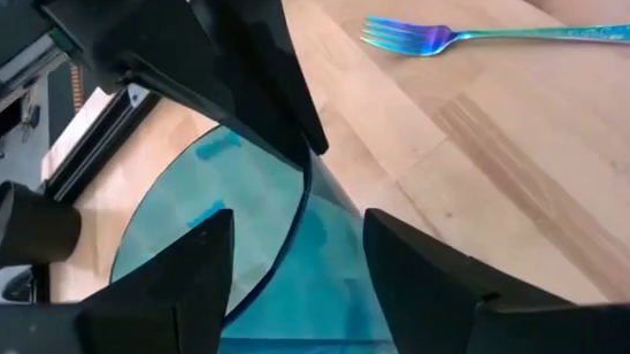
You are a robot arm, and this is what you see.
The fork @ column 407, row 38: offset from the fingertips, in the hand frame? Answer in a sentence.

I can touch the fork @ column 407, row 38 with my fingertips by moving 0.092 m right, 0.048 m up and 0.198 m forward.

